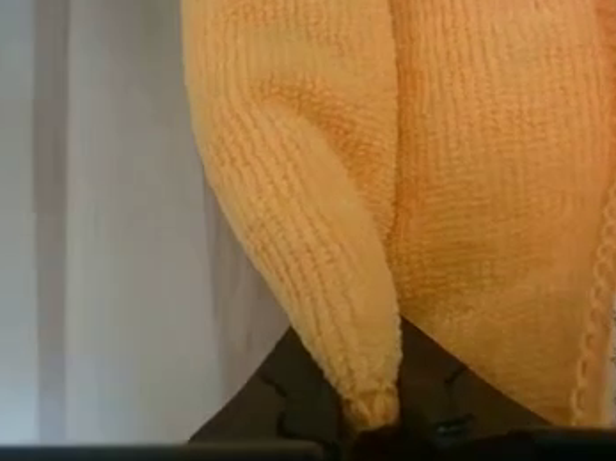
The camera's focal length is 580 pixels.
Say how far point (329,270) is from point (568,300). Give it in metres. 0.039 m
Which is closest to the camera between point (292,350) and point (80,316)? Point (292,350)
camera to point (59,215) distance pls
Give it in metres. 0.151 m
